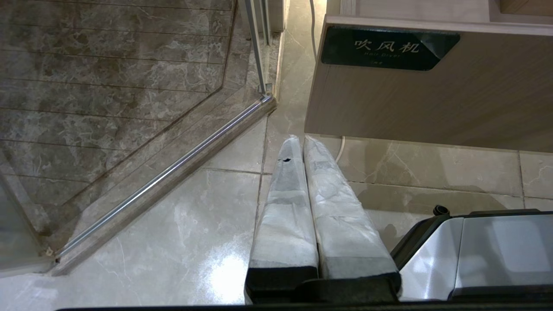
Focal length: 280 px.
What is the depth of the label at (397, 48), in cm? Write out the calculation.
Real size ≈ 9.9 cm
Opposite edges: (323, 44), (447, 52)
Apparent size = √((447 - 323)² + (52 - 44)²) = 124 px
Depth = focal length · real size / apparent size = 280 · 9.9 / 124 = 22.4 cm
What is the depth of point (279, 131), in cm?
66.6
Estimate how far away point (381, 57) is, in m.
0.233
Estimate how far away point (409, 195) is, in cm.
62.0
